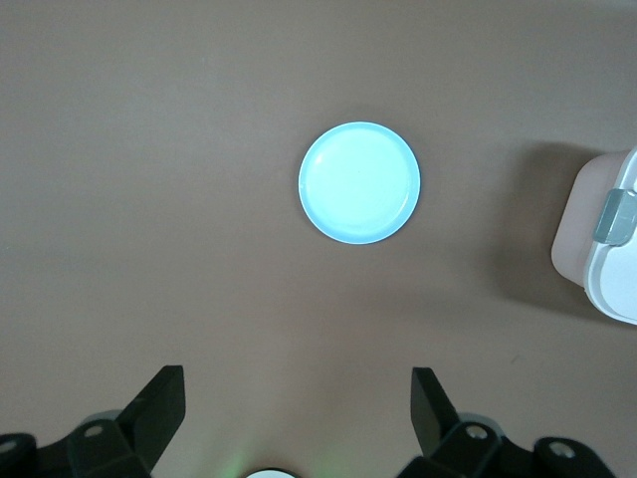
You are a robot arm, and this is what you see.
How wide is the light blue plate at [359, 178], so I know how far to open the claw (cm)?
about 18.4 cm
